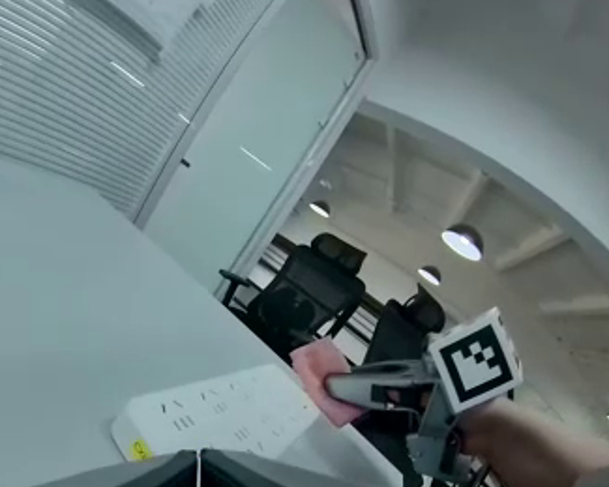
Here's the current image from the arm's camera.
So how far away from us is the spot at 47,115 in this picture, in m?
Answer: It's about 0.57 m away.
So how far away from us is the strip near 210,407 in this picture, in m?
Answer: It's about 0.18 m away.
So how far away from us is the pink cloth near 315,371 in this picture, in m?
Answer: It's about 0.32 m away.
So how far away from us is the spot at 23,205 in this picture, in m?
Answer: It's about 0.32 m away.
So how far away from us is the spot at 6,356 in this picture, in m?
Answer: It's about 0.11 m away.
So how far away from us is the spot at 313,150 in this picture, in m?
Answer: It's about 2.06 m away.
